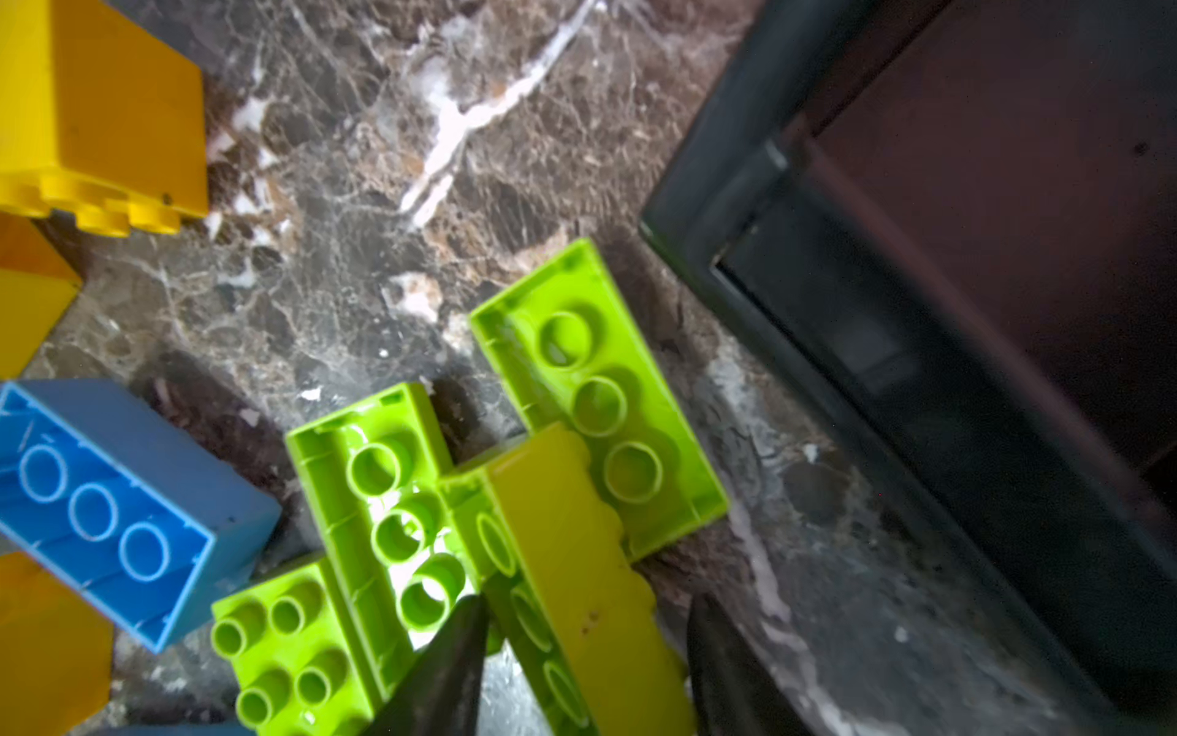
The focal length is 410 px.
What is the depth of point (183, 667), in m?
0.123
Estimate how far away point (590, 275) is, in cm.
8.8
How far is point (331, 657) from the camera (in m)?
0.096
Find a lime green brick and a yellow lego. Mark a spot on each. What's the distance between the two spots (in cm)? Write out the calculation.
Lime green brick: at (558, 335), depth ≈ 9.0 cm
Yellow lego: at (100, 93), depth ≈ 9.1 cm
Offset across the image ≈ 11.3 cm
Depth offset = 9.1 - 9.0 = 0.1 cm
Straight-line distance = √(offset across the image² + depth offset²) = √(11.3² + 0.1²) = 11.3 cm
